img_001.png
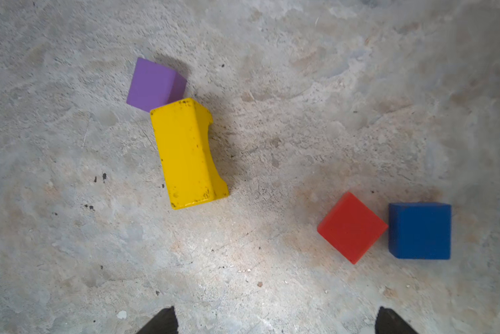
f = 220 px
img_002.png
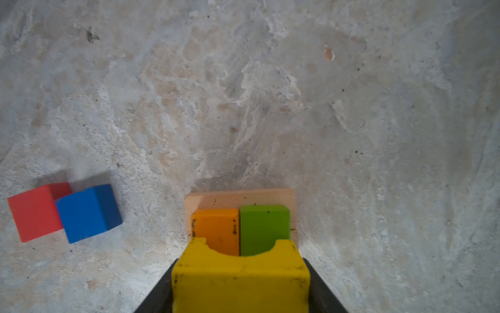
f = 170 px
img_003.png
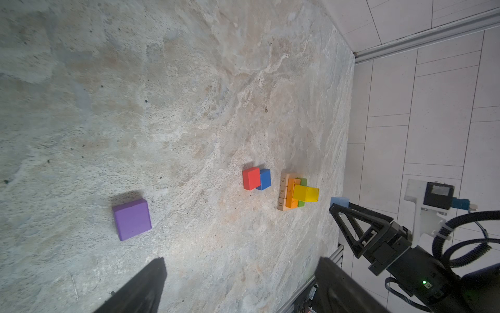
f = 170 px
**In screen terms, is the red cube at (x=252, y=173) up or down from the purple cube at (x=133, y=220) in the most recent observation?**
up

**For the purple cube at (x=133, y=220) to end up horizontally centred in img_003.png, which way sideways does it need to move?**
right

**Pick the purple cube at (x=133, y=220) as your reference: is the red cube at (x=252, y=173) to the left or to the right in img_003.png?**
right

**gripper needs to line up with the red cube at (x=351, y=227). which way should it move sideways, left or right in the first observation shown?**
right

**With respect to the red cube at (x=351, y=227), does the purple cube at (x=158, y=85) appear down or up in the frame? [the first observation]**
up

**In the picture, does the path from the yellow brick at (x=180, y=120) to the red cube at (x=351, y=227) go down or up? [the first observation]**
down

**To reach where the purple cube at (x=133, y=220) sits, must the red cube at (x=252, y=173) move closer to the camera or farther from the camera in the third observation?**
closer

